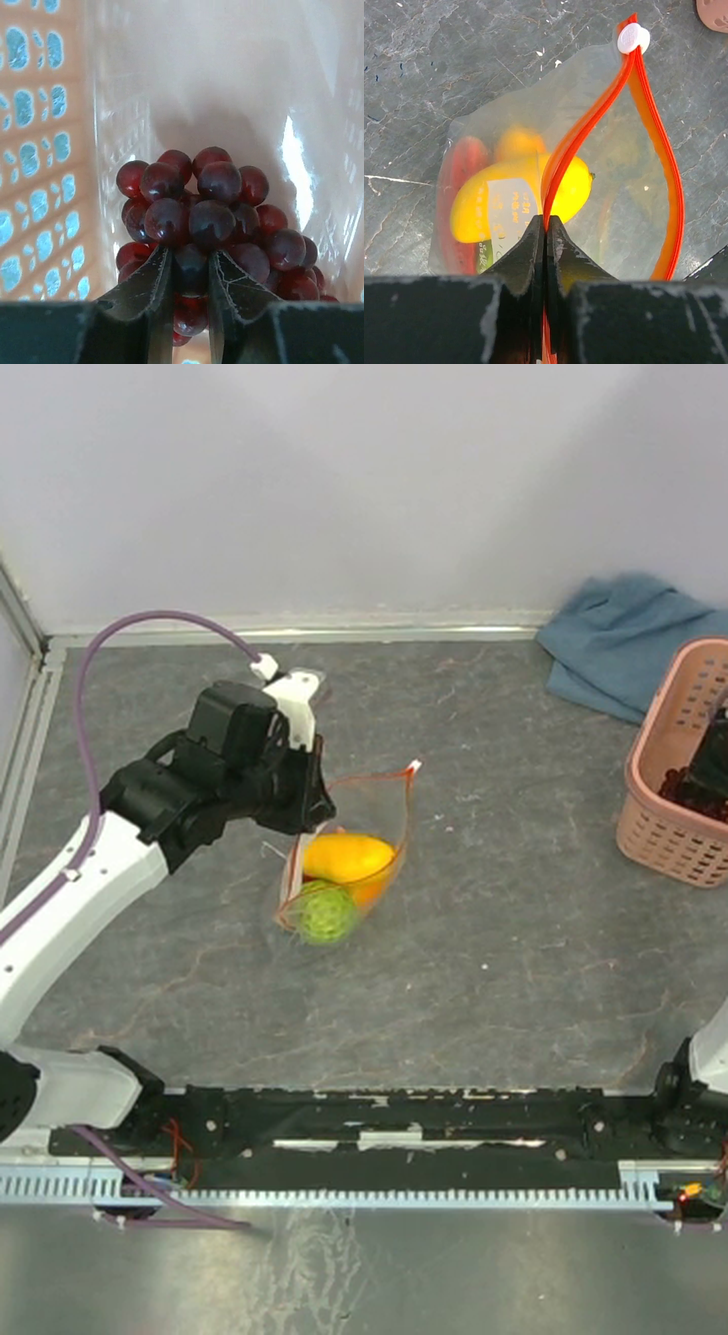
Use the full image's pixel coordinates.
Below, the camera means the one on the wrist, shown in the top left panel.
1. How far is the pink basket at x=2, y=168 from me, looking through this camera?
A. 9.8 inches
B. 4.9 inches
B.
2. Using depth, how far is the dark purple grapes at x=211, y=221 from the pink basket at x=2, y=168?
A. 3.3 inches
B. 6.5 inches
A.
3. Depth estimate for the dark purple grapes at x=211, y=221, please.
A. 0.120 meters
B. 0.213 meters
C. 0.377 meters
A.
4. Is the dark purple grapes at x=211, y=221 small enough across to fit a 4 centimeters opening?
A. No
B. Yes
B.
